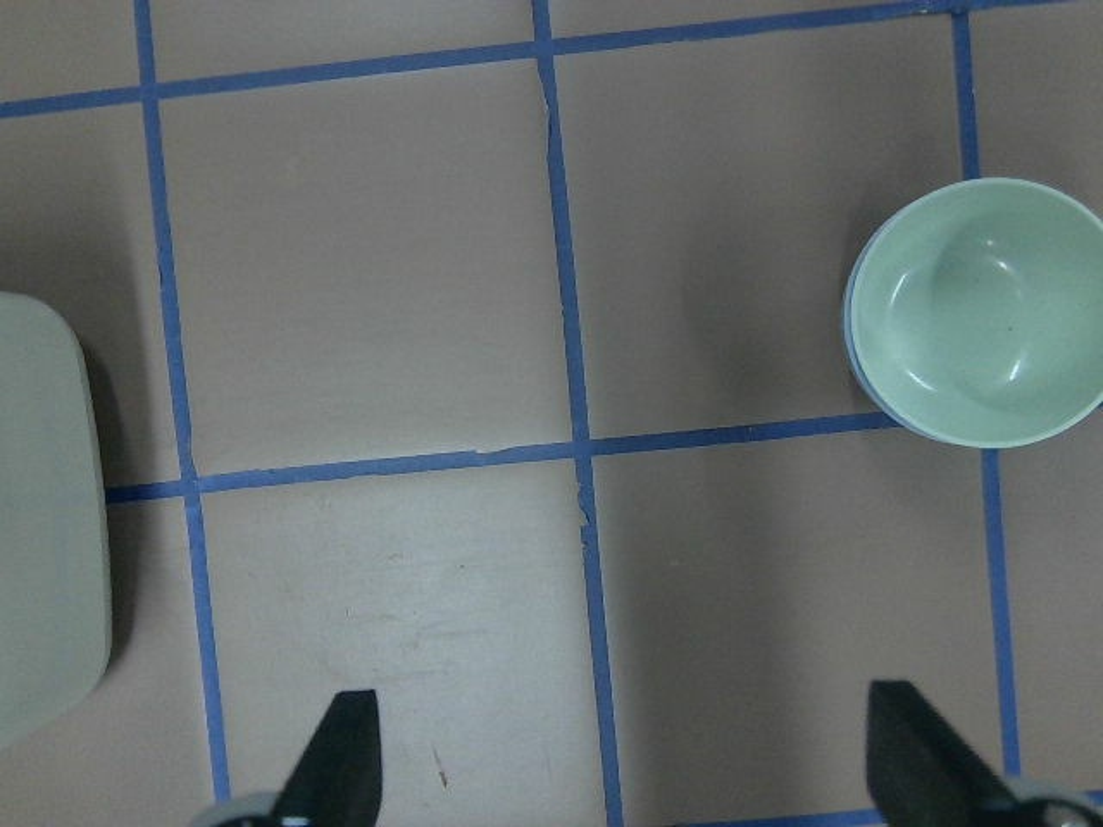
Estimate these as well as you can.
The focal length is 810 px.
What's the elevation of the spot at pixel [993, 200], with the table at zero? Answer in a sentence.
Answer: It's 33 millimetres up.
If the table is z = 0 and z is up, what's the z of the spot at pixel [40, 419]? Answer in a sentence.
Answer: Its height is 56 millimetres.
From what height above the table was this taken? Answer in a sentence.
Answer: The camera is at 476 millimetres.
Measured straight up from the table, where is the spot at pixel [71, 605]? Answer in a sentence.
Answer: Its height is 55 millimetres.
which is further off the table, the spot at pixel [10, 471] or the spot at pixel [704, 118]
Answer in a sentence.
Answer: It's the spot at pixel [10, 471].
